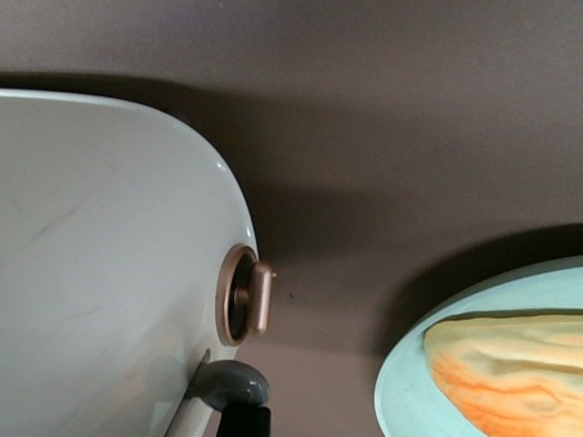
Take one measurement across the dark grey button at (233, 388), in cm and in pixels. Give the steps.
Physical size: about 2.4 cm
Endpoints: (194, 375), (266, 399)
Size in the image = sqrt((266 - 194)^2 + (399 - 375)^2) = 76 px
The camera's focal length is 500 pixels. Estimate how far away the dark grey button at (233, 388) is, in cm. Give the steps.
Depth = focal length * physical size / size in the image = 500 * 2.4 / 76 = 15.8 cm
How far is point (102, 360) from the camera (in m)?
0.123
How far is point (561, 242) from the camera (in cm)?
19.1
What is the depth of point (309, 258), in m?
0.230
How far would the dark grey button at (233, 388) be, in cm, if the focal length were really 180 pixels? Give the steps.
Depth = focal length * physical size / size in the image = 180 * 2.4 / 76 = 5.7 cm
